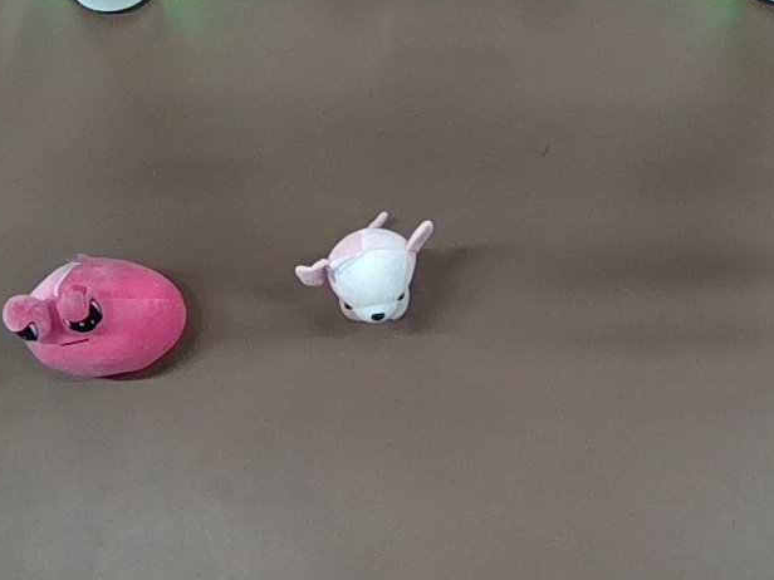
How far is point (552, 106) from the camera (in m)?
1.22
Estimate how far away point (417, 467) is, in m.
1.04
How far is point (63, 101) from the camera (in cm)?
123.5
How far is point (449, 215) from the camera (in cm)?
116.2
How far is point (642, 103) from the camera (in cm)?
121.8
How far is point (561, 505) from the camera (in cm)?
102.0
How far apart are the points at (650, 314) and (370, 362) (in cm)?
37.8
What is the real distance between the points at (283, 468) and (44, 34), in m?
0.78
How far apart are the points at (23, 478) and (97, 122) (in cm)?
51.3
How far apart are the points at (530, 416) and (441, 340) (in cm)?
15.2
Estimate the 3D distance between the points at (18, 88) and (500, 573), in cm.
98.1
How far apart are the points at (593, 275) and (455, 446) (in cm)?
29.6
